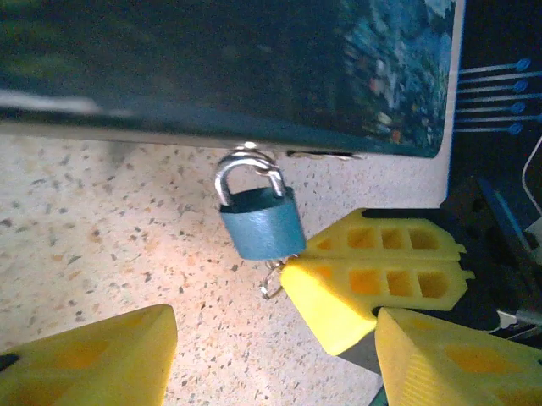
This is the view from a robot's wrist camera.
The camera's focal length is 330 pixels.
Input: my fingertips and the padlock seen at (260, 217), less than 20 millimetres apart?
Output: no
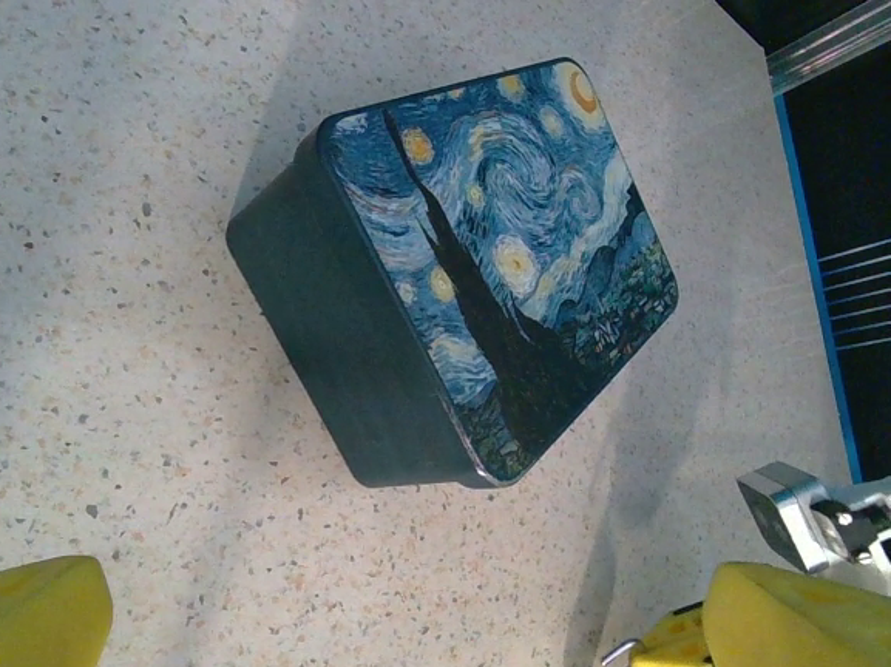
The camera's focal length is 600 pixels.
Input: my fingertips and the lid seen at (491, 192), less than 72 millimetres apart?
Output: no
